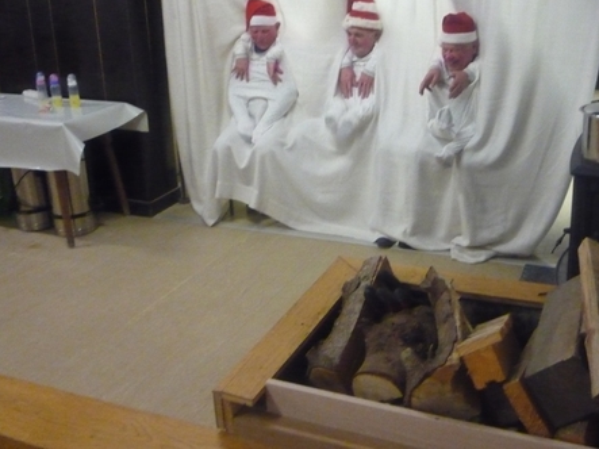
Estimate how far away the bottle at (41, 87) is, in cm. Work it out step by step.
Endpoints: (38, 71), (43, 101)
Actual size ≈ 18.6 cm
Apparent size = sqrt((43 - 38)^2 + (101 - 71)^2) = 30 px
Focal length ≈ 700 px
Depth = focal length * actual size / apparent size = 700 * 18.6 / 30 = 434.0 cm
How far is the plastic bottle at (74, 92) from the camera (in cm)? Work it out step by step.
Endpoints: (70, 73), (76, 108)
Actual size ≈ 21.1 cm
Apparent size = sqrt((76 - 70)^2 + (108 - 73)^2) = 36 px
Depth = focal length * actual size / apparent size = 700 * 21.1 / 36 = 410.3 cm
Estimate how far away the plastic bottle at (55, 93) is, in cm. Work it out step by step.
Endpoints: (53, 73), (57, 108)
Actual size ≈ 21.8 cm
Apparent size = sqrt((57 - 53)^2 + (108 - 73)^2) = 35 px
Depth = focal length * actual size / apparent size = 700 * 21.8 / 35 = 436.0 cm
